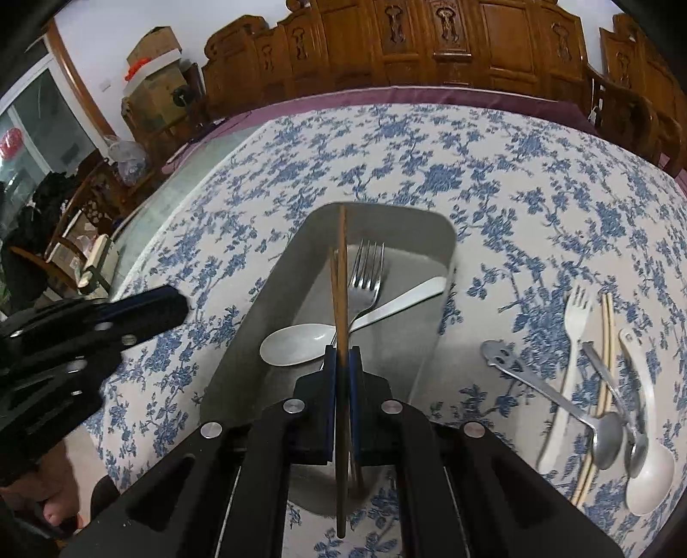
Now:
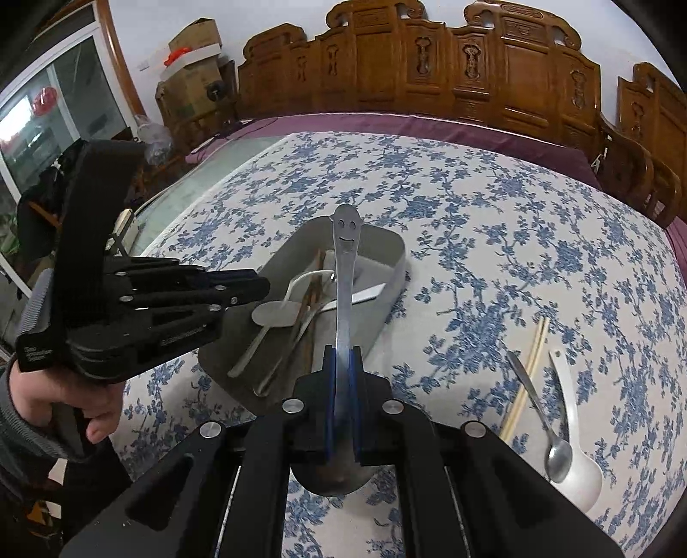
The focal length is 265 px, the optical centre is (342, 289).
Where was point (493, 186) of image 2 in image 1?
[512, 147]
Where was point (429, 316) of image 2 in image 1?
[490, 316]
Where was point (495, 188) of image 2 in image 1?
[515, 148]
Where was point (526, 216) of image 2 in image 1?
[557, 178]
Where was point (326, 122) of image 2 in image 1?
[304, 105]
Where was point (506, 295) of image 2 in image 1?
[566, 275]
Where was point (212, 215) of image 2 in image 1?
[193, 224]
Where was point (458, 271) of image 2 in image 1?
[509, 251]
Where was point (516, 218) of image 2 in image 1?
[548, 180]
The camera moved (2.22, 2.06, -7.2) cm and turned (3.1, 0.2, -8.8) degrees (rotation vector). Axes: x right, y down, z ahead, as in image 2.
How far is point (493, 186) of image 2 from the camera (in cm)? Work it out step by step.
Match in image 1: (512, 147)
Lens distortion: too large to triangulate
Depth ≈ 36.9 cm
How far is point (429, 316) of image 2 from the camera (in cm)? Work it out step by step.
Match in image 1: (490, 316)
Lens distortion: too large to triangulate
Depth ≈ 25.1 cm
